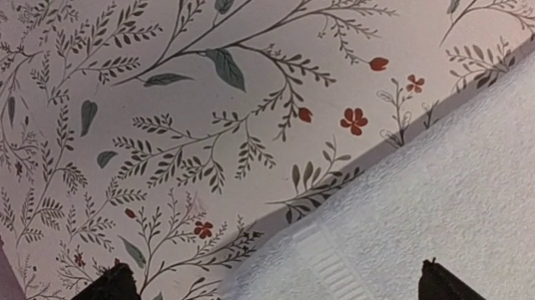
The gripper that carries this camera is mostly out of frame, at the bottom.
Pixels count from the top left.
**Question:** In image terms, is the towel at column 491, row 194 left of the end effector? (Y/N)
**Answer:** N.

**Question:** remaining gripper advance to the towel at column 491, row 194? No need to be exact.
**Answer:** 3 in.

